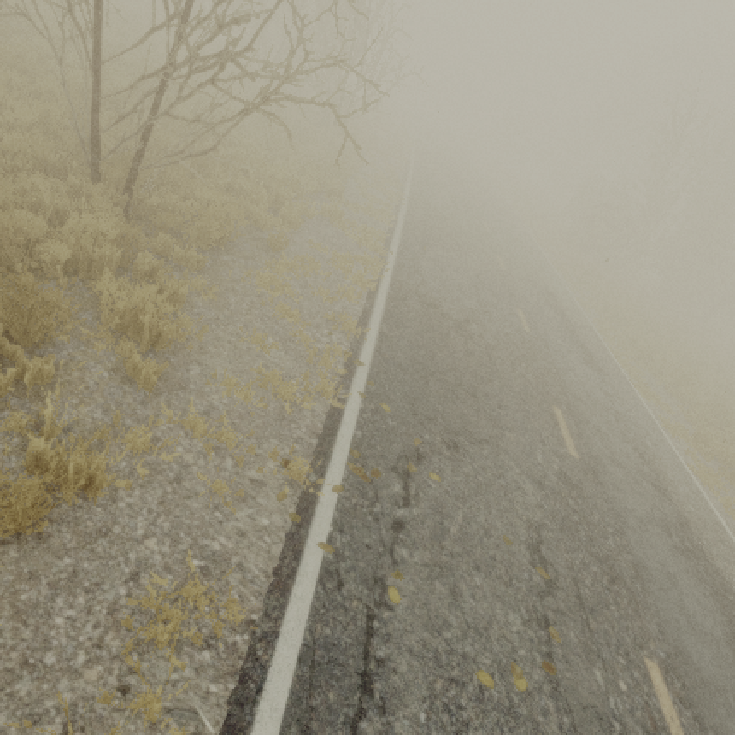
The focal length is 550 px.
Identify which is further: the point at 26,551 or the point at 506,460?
the point at 506,460

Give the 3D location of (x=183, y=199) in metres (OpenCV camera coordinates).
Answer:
(-3.23, -2.94, 9.27)

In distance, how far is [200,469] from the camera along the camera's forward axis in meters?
4.78

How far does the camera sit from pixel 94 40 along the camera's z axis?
660 cm

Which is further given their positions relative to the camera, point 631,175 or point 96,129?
point 631,175

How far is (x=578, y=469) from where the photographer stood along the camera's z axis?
8.58 metres

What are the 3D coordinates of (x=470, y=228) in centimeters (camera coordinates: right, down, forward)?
(370, -513, 2070)

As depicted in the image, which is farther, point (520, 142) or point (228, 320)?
point (520, 142)

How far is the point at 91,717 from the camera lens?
9.57 feet

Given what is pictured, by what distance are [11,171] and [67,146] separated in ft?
4.32

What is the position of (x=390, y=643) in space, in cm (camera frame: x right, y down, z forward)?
(16, 212, 423)

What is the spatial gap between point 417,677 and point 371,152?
2341 centimetres

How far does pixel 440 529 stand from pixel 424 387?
2.80 m

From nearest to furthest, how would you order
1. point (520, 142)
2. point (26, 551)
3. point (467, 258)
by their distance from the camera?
point (26, 551) < point (467, 258) < point (520, 142)

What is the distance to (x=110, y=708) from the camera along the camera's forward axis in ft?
9.84

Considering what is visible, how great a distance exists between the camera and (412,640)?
4.37 metres

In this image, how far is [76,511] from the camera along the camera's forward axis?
3.79 metres

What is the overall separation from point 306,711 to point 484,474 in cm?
405

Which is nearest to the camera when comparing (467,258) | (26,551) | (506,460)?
(26,551)

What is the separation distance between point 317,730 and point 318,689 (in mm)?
255

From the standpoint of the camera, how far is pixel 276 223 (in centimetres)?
1071
